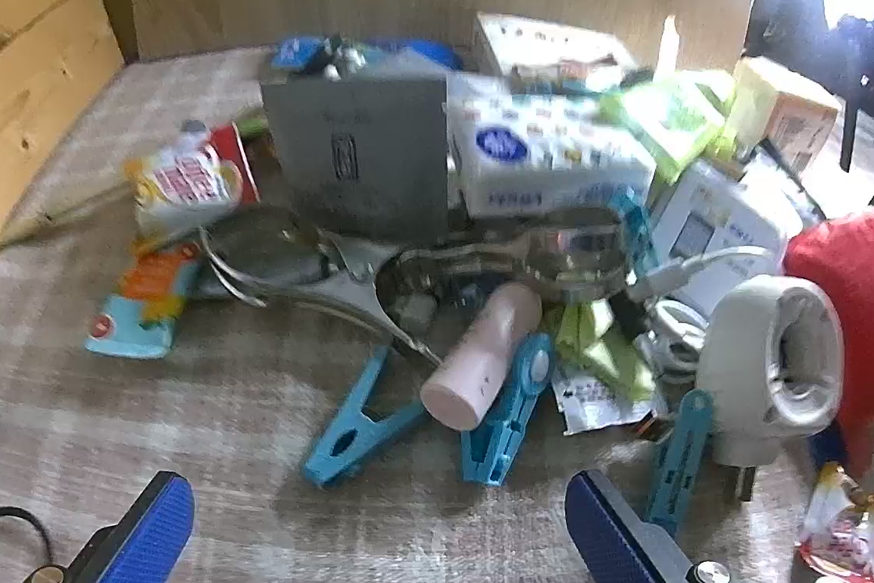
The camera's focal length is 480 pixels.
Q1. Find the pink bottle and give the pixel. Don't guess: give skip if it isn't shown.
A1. column 480, row 355

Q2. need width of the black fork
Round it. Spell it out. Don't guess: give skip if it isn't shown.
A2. skip

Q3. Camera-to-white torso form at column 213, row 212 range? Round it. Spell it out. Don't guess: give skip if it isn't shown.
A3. skip

